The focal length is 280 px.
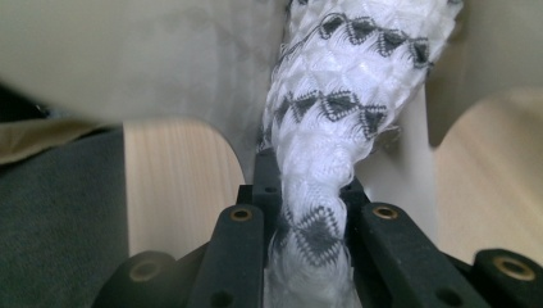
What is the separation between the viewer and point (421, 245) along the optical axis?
0.202ft

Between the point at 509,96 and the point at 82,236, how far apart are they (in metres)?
0.315

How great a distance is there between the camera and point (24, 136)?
28.1 centimetres

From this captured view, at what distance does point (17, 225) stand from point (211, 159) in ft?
0.585

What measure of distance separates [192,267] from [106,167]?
0.728 ft

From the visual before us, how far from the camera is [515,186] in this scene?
141 millimetres

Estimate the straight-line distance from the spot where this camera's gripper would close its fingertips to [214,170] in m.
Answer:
0.067

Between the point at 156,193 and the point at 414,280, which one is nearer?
the point at 414,280

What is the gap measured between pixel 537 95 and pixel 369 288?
0.585 ft

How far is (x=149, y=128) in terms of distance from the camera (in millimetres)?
183

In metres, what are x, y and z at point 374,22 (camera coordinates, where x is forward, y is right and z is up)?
(0.084, 0.031, 0.040)

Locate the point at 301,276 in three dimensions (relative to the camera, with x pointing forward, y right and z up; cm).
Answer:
(7.4, 0.8, -3.3)

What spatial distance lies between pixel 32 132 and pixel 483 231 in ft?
1.276

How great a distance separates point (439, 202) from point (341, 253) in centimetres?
9.6

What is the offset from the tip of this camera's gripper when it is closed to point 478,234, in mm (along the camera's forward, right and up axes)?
(21, 91, -32)

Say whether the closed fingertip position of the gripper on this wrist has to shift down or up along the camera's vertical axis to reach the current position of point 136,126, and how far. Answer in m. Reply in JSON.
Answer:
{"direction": "up", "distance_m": 0.025}

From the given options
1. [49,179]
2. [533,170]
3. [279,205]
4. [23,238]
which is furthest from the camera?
[49,179]

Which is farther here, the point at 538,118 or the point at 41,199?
the point at 41,199

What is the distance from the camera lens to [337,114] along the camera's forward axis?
8.2cm

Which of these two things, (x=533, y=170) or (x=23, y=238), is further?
(x=23, y=238)

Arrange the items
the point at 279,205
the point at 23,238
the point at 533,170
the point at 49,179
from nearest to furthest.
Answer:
the point at 279,205
the point at 533,170
the point at 23,238
the point at 49,179

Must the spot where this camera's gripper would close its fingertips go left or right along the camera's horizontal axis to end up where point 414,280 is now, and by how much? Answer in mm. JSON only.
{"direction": "right", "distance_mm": 18}

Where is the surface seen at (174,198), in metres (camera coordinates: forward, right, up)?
(0.158, -0.055, -0.025)

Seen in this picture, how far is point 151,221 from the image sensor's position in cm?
15.3

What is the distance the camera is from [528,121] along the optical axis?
0.516 ft

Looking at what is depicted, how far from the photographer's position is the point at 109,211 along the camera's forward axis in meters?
0.229

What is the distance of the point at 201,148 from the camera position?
0.172 meters
